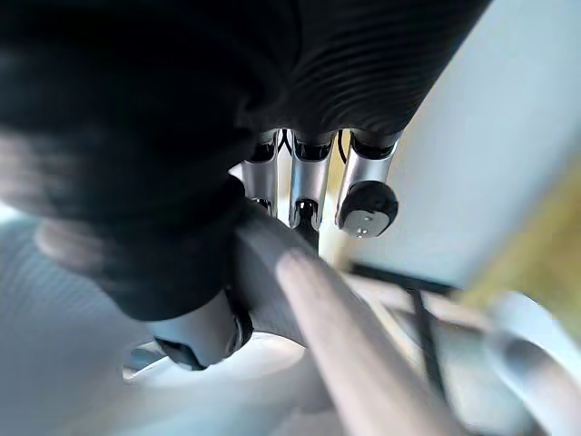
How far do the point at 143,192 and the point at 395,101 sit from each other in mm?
61

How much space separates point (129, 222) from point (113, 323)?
73 millimetres

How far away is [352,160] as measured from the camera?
0.13 metres

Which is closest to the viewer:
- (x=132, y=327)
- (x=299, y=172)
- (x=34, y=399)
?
(x=34, y=399)

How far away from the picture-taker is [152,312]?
0.208ft

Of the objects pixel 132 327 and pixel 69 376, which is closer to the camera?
pixel 69 376

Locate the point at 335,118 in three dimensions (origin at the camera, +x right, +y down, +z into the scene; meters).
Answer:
(0.014, -0.029, 0.072)

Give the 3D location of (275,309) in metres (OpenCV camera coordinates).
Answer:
(-0.002, 0.024, 0.080)

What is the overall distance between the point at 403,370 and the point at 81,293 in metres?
0.10

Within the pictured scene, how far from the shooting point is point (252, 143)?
61mm

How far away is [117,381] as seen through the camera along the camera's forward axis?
87mm

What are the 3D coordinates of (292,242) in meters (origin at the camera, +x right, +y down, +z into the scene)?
(0.002, 0.004, 0.072)

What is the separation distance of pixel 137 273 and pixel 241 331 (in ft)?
0.13

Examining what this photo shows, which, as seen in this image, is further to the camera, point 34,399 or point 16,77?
point 34,399

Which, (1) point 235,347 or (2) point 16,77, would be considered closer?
(2) point 16,77

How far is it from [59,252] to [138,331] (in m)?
0.07

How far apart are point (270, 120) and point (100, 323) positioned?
0.305 ft

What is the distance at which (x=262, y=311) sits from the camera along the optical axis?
0.272 feet

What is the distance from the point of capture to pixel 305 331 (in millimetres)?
58

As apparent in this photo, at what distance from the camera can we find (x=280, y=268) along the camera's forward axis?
68mm

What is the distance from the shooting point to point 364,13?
4.4 cm

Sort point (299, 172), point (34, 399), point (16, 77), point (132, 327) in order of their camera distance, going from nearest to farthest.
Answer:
point (16, 77), point (34, 399), point (132, 327), point (299, 172)

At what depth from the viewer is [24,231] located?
0.07 m
